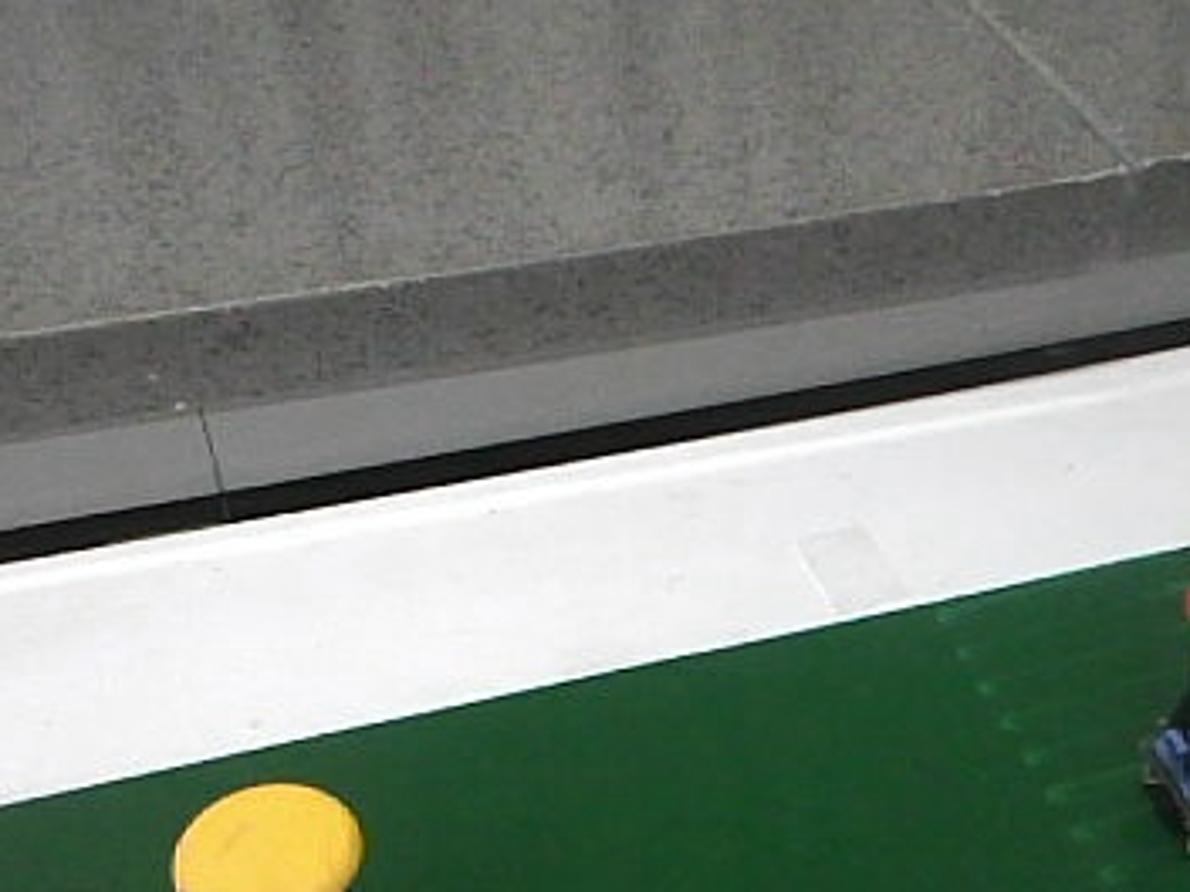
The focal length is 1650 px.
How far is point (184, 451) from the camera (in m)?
0.63
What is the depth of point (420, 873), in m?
0.43
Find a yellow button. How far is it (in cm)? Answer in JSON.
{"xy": [265, 859], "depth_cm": 34.4}
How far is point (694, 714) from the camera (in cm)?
47.2
